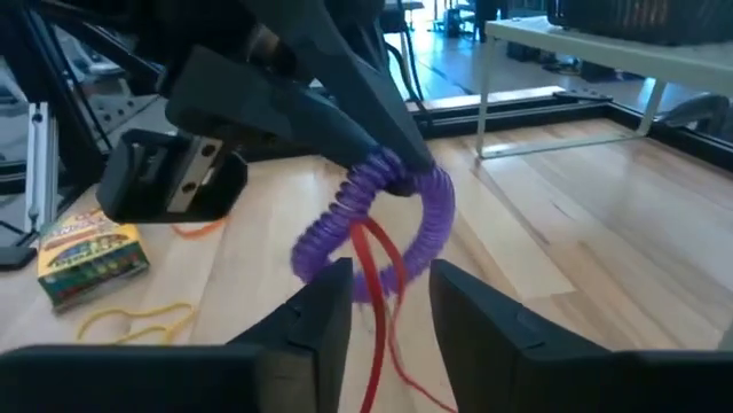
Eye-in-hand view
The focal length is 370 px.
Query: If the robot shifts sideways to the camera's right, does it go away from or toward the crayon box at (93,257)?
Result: Away from.
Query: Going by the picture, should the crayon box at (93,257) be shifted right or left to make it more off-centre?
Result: Left.
